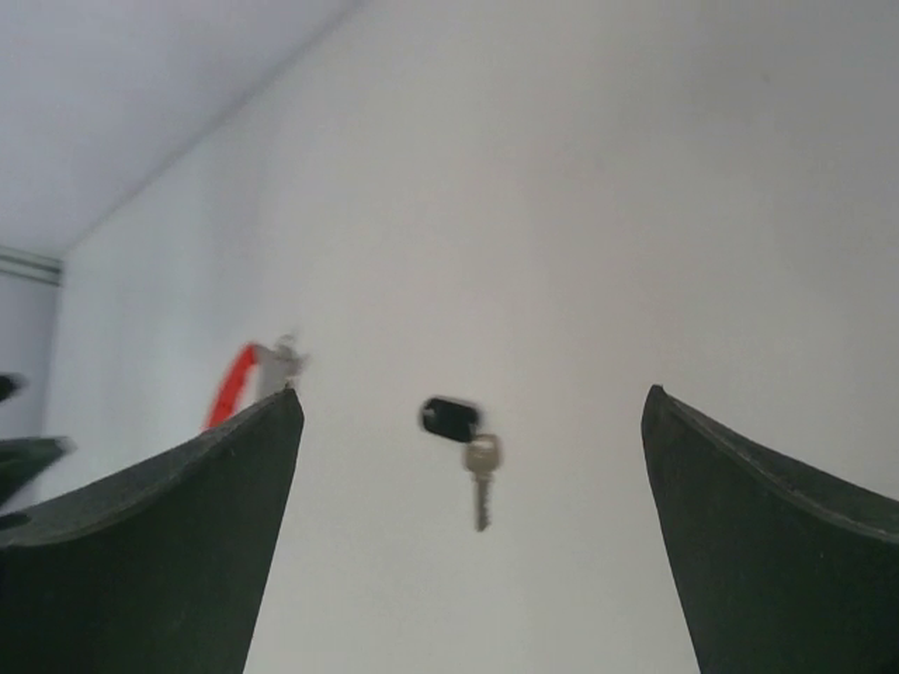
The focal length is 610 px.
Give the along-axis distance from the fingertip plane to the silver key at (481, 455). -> 8.7 cm
